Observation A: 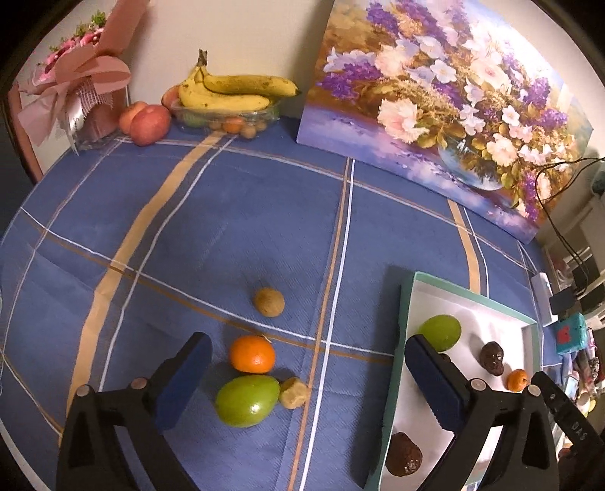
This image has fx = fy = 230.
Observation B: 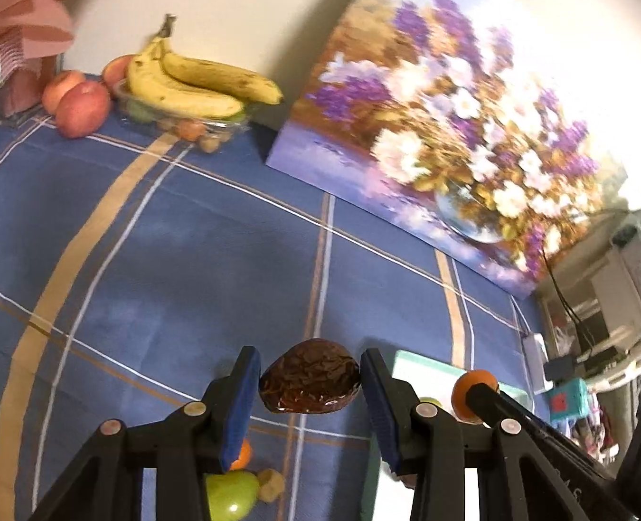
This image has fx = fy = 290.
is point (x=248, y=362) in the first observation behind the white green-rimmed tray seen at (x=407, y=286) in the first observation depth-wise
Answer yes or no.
no
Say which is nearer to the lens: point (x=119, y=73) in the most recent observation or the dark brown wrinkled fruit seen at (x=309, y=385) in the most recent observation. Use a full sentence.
Between point (x=119, y=73) in the most recent observation and the dark brown wrinkled fruit seen at (x=309, y=385) in the most recent observation, the lens is nearest to the dark brown wrinkled fruit seen at (x=309, y=385) in the most recent observation.
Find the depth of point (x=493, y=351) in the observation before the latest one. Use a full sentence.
The depth of point (x=493, y=351) in the observation before the latest one is 19.6 centimeters.
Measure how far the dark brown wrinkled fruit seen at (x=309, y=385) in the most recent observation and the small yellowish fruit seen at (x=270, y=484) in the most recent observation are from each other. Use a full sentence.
A string stretched from the dark brown wrinkled fruit seen at (x=309, y=385) in the most recent observation to the small yellowish fruit seen at (x=270, y=484) in the most recent observation would measure 12.1 centimeters.
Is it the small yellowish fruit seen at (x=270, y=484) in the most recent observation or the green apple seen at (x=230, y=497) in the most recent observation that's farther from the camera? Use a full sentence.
Measured from the camera, the farther of the small yellowish fruit seen at (x=270, y=484) in the most recent observation and the green apple seen at (x=230, y=497) in the most recent observation is the small yellowish fruit.
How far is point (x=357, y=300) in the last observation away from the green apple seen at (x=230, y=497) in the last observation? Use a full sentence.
A straight line from point (x=357, y=300) in the last observation to the green apple seen at (x=230, y=497) in the last observation would be 22.6 centimeters long.
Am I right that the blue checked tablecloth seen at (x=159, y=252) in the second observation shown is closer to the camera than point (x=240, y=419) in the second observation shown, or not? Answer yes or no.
no
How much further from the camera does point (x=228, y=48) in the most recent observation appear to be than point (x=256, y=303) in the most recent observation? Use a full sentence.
The range offset of point (x=228, y=48) in the most recent observation beyond point (x=256, y=303) in the most recent observation is 6.0 centimeters.
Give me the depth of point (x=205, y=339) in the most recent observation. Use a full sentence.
The photo places point (x=205, y=339) in the most recent observation at a depth of 21.3 centimeters.
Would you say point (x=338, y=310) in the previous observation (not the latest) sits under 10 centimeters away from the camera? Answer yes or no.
no
